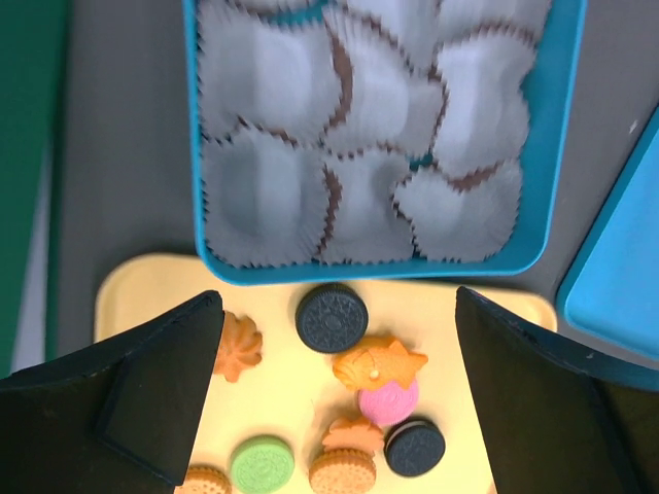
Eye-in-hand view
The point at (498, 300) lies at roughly 28.8 centimetres from the camera.
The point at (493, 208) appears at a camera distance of 25.3 centimetres.
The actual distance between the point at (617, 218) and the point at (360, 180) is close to 20.4 centimetres.
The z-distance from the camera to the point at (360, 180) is 23.1 centimetres.
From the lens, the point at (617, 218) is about 29.3 centimetres away.
